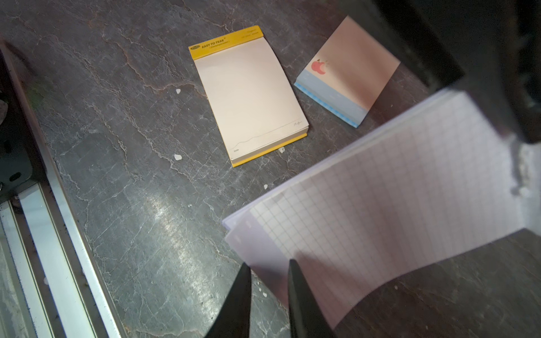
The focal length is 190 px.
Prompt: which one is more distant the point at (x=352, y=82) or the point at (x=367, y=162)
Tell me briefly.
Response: That would be the point at (x=352, y=82).

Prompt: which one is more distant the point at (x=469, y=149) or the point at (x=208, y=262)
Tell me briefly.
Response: That would be the point at (x=208, y=262).

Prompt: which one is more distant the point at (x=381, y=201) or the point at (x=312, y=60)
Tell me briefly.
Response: That would be the point at (x=312, y=60).

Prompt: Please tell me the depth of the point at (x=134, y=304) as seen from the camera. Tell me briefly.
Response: It's roughly 17 centimeters from the lens.

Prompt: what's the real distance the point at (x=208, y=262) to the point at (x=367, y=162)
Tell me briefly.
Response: Straight line: 17 centimeters.

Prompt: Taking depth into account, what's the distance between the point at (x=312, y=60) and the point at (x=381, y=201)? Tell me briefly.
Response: 21 centimeters or so.

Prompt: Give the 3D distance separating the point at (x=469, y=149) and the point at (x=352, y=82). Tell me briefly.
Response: Around 18 centimeters, point to point.

